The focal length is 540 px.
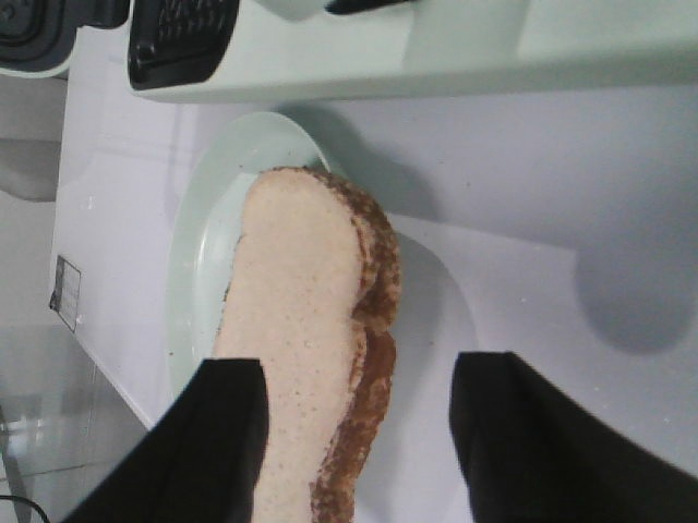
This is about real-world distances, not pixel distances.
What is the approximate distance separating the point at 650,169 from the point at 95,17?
29.6cm

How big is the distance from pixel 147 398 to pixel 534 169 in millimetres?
348

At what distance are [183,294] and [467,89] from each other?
0.249 m

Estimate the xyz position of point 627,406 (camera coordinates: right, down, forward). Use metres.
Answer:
(0.072, 0.040, 0.139)

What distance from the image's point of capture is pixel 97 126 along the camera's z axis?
0.571m

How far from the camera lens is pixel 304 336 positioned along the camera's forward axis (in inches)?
7.26

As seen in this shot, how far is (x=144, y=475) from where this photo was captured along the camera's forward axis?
0.078 metres

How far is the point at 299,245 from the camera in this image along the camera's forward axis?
0.190 m

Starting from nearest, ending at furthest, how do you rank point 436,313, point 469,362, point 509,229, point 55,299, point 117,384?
point 469,362, point 509,229, point 436,313, point 117,384, point 55,299

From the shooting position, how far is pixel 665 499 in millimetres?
66

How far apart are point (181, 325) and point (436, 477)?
0.197 metres

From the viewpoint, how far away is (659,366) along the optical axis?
13.4 cm

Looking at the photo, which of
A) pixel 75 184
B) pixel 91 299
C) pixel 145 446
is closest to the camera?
pixel 145 446

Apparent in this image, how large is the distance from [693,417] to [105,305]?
492mm

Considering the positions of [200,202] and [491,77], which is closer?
[491,77]

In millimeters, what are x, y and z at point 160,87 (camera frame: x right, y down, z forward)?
(-89, -77, 259)

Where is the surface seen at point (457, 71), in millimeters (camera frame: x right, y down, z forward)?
(24, -38, 116)

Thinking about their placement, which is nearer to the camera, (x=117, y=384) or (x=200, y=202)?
(x=200, y=202)

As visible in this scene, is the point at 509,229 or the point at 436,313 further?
the point at 436,313

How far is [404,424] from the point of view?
0.197 meters

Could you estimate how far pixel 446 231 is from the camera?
18.9cm

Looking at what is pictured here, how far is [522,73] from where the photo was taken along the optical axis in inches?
4.22

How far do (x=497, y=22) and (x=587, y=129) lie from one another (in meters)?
0.059
